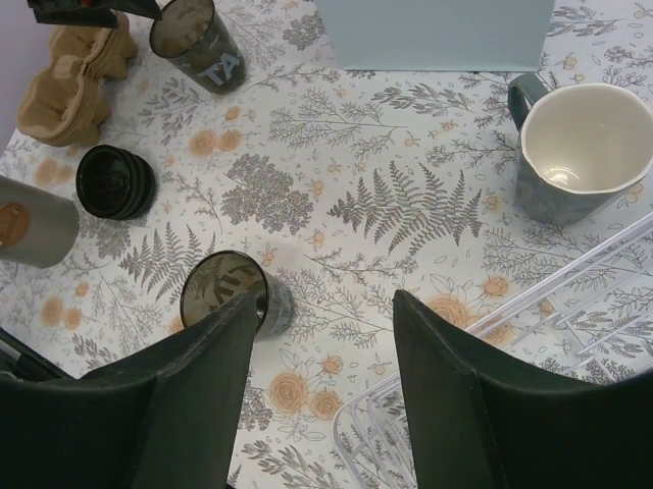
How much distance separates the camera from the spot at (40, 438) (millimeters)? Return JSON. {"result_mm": 44}
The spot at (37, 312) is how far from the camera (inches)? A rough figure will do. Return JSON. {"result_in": 21}
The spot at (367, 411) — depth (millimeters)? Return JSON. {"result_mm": 378}
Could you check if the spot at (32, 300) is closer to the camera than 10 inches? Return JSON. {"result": false}
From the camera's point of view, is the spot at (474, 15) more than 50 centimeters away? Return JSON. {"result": false}
